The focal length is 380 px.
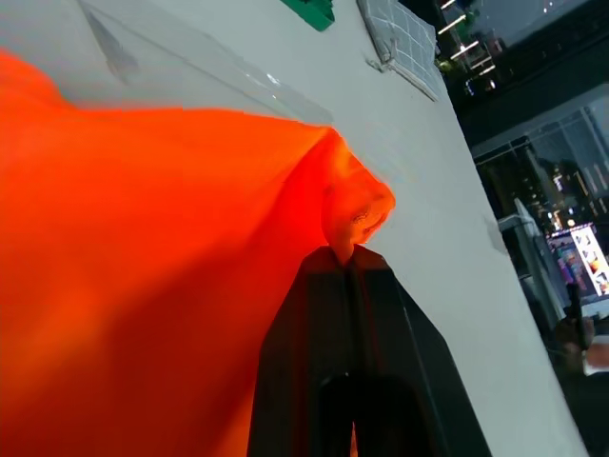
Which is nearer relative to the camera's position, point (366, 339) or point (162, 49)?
point (366, 339)

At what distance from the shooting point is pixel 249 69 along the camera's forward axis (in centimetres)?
21.8

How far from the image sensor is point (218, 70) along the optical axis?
0.193 m

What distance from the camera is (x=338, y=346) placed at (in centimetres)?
6.1

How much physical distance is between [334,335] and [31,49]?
0.131 m

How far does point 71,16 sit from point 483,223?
1.874 feet

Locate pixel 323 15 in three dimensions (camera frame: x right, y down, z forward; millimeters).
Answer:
(16, -180, 312)

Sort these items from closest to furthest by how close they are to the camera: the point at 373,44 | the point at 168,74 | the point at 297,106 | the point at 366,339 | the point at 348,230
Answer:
the point at 366,339 < the point at 348,230 < the point at 168,74 < the point at 297,106 < the point at 373,44

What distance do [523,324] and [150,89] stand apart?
0.655 metres

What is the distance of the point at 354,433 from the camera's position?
0.212ft

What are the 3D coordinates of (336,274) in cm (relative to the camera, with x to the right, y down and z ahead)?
(0.7, 0.9, 7.5)

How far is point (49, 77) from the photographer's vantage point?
0.390ft

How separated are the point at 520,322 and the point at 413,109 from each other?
0.366 metres

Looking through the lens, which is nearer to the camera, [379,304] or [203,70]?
[379,304]

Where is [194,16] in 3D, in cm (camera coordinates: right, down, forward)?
(-5.7, -11.2, 19.4)

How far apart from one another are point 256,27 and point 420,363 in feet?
0.791

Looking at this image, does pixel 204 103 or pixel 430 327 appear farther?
pixel 204 103

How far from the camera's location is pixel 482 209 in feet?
1.980

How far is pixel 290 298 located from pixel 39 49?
12.0 centimetres

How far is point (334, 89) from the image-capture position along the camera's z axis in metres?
0.304

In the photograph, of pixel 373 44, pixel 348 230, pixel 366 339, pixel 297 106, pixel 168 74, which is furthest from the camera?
pixel 373 44

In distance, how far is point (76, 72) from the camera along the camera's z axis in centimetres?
12.8

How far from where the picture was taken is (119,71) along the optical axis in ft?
0.470
